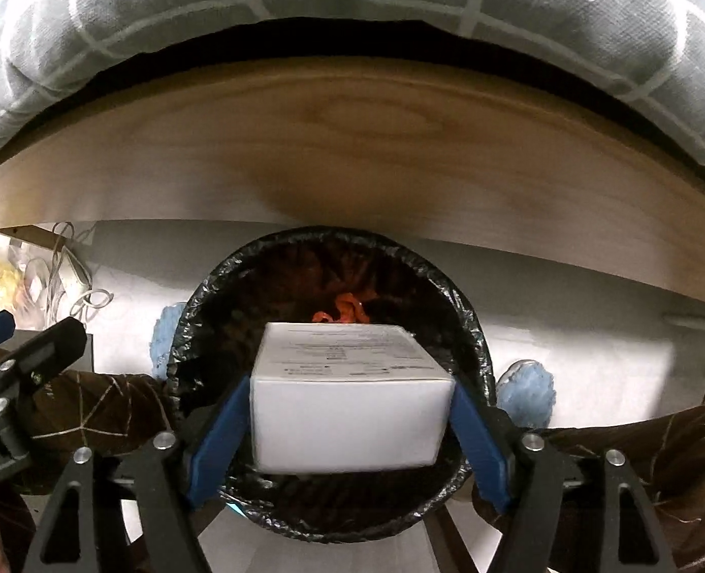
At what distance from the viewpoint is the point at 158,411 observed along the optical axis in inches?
12.57

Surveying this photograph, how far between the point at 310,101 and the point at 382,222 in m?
0.131

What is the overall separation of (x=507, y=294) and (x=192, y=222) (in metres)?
0.577

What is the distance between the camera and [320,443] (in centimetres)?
9.5

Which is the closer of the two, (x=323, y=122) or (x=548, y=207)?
(x=323, y=122)

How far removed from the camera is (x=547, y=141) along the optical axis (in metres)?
0.098

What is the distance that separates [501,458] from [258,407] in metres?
0.074

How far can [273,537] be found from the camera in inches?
17.52

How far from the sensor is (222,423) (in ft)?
0.252

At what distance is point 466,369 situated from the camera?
9.35 inches

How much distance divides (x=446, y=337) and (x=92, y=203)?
35.3 cm

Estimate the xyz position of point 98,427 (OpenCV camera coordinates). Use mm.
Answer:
(-262, 142, 217)

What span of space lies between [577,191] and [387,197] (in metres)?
0.110

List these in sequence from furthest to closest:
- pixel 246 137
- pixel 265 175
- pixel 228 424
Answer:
pixel 265 175 → pixel 246 137 → pixel 228 424

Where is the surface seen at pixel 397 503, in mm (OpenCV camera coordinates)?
(41, 197, 234)

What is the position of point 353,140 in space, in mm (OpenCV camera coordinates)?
(1, -64, 128)

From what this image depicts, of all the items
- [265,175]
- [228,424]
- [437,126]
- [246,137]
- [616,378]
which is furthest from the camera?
[616,378]

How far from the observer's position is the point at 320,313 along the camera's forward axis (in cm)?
31.9

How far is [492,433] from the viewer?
7.3cm

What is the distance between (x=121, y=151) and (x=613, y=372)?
0.764m

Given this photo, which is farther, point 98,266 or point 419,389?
point 98,266

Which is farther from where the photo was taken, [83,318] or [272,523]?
[83,318]

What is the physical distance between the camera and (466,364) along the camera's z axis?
239 millimetres
